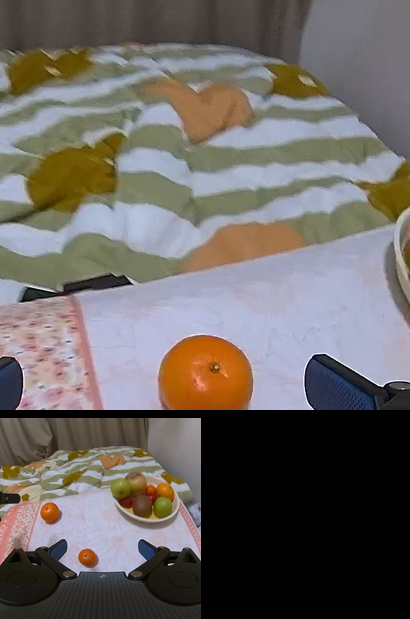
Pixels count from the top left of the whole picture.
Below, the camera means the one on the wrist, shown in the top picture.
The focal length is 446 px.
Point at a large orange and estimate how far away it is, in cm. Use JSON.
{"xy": [204, 382], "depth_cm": 24.6}
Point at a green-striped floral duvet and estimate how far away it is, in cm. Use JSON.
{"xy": [46, 162], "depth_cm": 72.1}
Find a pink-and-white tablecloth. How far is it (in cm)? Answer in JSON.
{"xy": [283, 310], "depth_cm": 33.7}
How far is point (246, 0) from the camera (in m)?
1.27
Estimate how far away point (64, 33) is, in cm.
120.1
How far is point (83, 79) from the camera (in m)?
0.97
